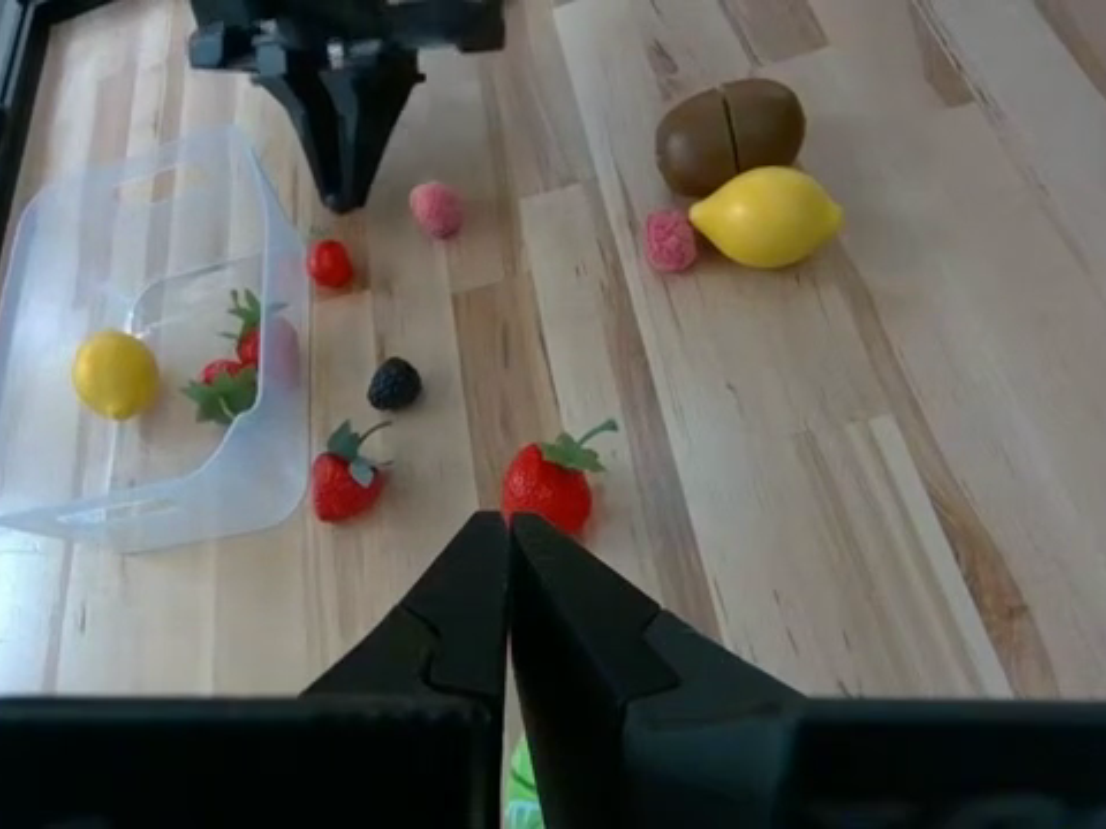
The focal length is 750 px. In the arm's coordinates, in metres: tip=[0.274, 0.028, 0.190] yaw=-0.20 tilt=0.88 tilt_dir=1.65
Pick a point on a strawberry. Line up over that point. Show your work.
Strawberry: at (544, 491)
Where the gripper would land: (645, 707)
Error right in the image ≈ -0.027 m
Error up in the image ≈ 0.078 m
Image right, in the arm's axes = (cos(yaw), sin(yaw)) = (cos(-0.20), sin(-0.20)) = (0.980, -0.199)
Image up, in the arm's axes = (-sin(yaw), cos(yaw)) = (0.199, 0.980)
Move = error right × image right + error up × image up = -0.027 × (0.980, -0.199) + 0.078 × (0.199, 0.980) = (-0.011, 0.082) m
New position = tip + move = (0.274, 0.028) + (-0.011, 0.082) = (0.263, 0.110) m
Length of the move = √((-0.011)² + 0.082²) = 0.083 m
Already lined up (within 0.02 m)? 0.083 ≥ 0.02, so no
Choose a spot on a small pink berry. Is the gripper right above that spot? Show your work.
Small pink berry: at (667, 226)
Where the gripper would land: (645, 707)
Error right in the image ≈ 0.035 m
Error up in the image ≈ 0.204 m
Image right, in the arm's axes = (cos(yaw), sin(yaw)) = (cos(-0.20), sin(-0.20)) = (0.980, -0.199)
Image up, in the arm's axes = (-sin(yaw), cos(yaw)) = (0.199, 0.980)
Move = error right × image right + error up × image up = 0.035 × (0.980, -0.199) + 0.204 × (0.199, 0.980) = (0.075, 0.193) m
New position = tip + move = (0.274, 0.028) + (0.075, 0.193) = (0.349, 0.221) m
Length of the move = √(0.075² + 0.193²) = 0.207 m
Lined up (within 0.02 m)? 0.207 ≥ 0.02, so no
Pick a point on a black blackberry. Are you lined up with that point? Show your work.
Black blackberry: at (395, 388)
Where the gripper would land: (645, 707)
Error right in the image ≈ -0.096 m
Error up in the image ≈ 0.142 m
Image right, in the arm's axes = (cos(yaw), sin(yaw)) = (cos(-0.20), sin(-0.20)) = (0.980, -0.199)
Image up, in the arm's axes = (-sin(yaw), cos(yaw)) = (0.199, 0.980)
Move = error right × image right + error up × image up = -0.096 × (0.980, -0.199) + 0.142 × (0.199, 0.980) = (-0.066, 0.158) m
New position = tip + move = (0.274, 0.028) + (-0.066, 0.158) = (0.208, 0.186) m
Length of the move = √((-0.066)² + 0.158²) = 0.171 m
Lined up (within 0.02 m)? 0.171 ≥ 0.02, so no
